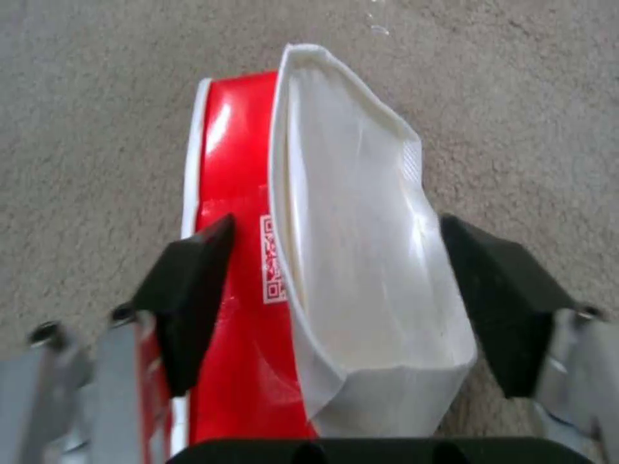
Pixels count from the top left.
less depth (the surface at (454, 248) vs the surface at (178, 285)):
the surface at (178, 285)
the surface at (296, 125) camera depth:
0.133 meters
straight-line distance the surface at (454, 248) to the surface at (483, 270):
0.018 meters
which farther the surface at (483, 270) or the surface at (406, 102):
the surface at (406, 102)
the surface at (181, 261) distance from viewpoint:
0.097 meters
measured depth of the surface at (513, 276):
0.091 meters
